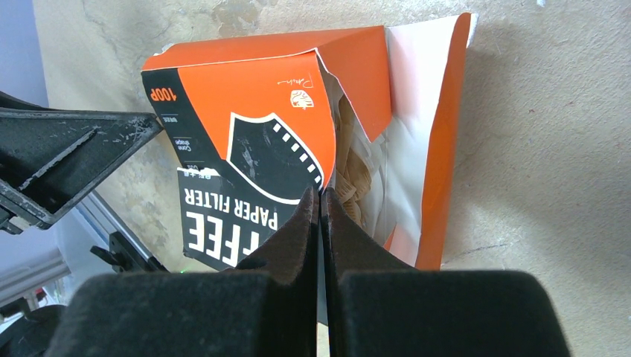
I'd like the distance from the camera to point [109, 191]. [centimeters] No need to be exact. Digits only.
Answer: 37
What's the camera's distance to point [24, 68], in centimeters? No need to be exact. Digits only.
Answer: 39
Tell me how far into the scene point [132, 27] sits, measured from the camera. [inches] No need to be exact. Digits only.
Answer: 11
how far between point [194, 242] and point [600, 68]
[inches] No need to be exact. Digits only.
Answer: 8
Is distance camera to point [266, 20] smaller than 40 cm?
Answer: Yep.
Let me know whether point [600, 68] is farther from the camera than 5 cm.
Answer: Yep.
